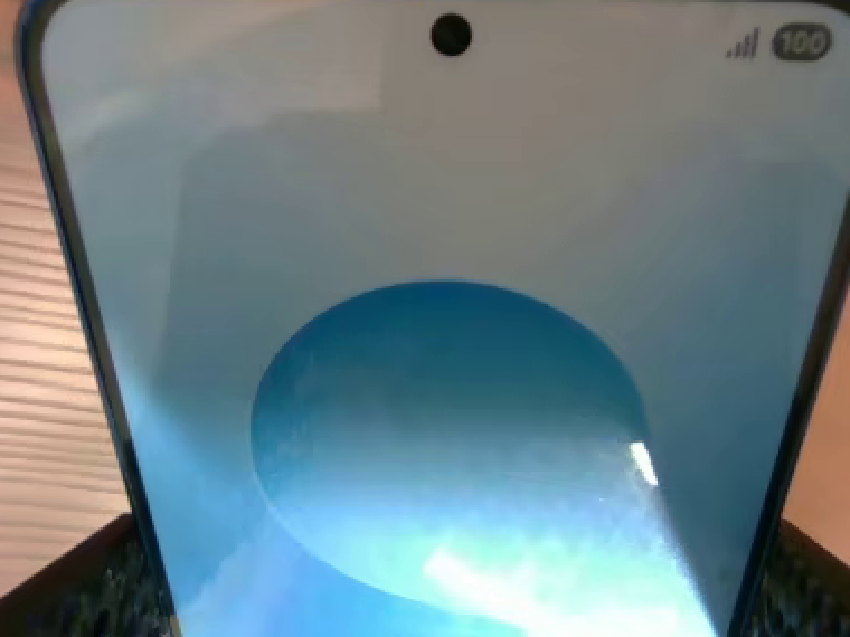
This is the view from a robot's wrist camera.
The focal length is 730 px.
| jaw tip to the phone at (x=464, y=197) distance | 2.1in |
